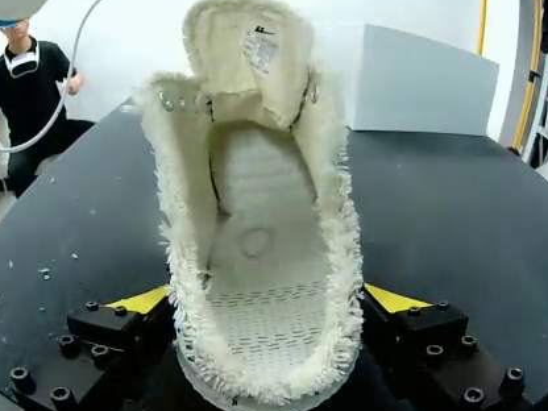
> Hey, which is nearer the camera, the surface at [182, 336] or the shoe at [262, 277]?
the surface at [182, 336]
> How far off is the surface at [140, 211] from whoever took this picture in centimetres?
19.0 cm
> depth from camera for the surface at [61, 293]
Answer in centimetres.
12.1 cm
